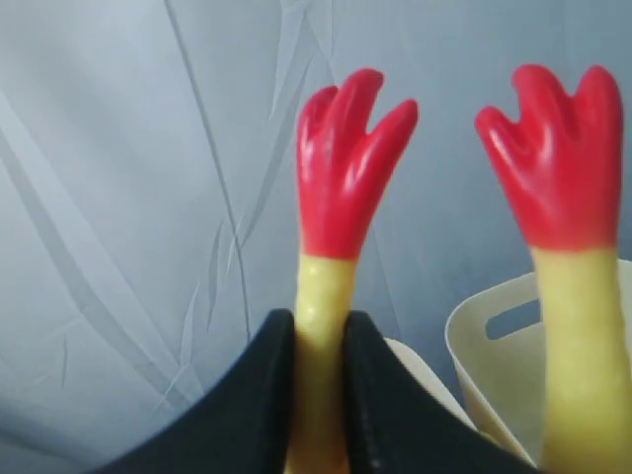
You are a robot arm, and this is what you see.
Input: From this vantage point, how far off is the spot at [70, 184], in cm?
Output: approximately 43.5 centimeters
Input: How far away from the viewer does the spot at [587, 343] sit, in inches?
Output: approximately 3.9 inches
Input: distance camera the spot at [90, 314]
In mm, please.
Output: approximately 495 millimeters
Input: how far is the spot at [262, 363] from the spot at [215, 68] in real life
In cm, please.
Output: approximately 37.5 centimeters
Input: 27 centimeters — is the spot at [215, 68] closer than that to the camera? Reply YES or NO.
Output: NO
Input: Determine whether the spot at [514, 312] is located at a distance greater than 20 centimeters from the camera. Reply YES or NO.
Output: YES
